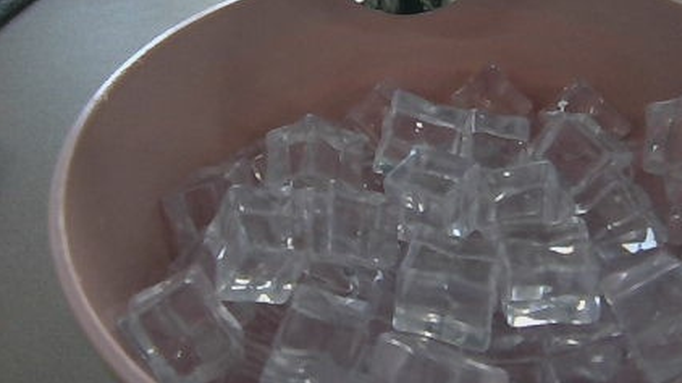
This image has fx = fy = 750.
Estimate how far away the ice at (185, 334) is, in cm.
19.1
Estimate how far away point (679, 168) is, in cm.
24.3
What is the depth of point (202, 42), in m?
0.255
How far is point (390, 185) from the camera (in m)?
0.243
